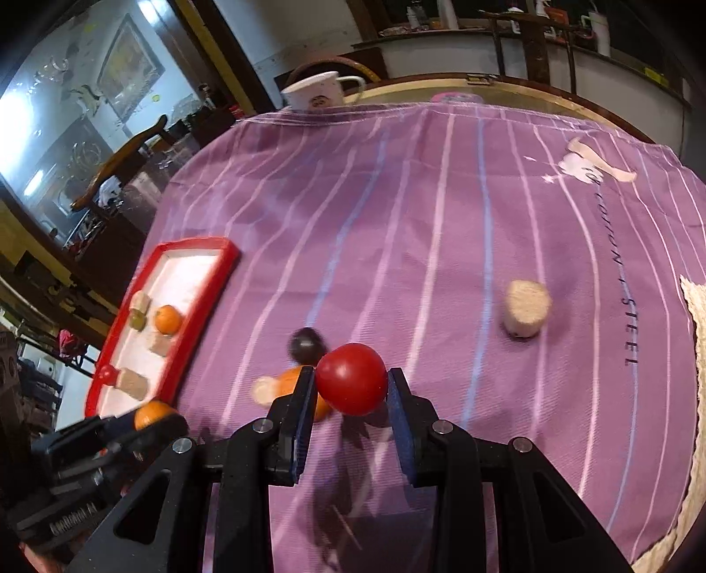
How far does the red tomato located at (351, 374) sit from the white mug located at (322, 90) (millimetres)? 441 millimetres
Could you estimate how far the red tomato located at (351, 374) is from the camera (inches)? 4.2 inches
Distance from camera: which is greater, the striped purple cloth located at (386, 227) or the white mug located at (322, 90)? The white mug
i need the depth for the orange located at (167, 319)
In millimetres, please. 246 millimetres
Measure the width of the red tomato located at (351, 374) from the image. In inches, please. 1.2 inches
